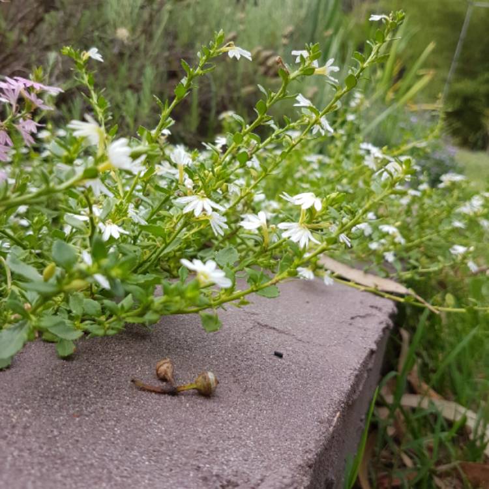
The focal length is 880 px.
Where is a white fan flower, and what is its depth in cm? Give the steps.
Location: (207, 272)
Endpoints: (180, 259), (231, 285)
Apparent span = sqrt((231 - 180)^2 + (285 - 259)^2) = 57 px
Real span: about 1.6 cm
Depth = focal length * real span / apparent span = 880 * 1.6 / 57 = 24.7 cm
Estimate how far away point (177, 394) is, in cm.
29.1
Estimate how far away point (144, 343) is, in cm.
31.9
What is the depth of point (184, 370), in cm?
30.8
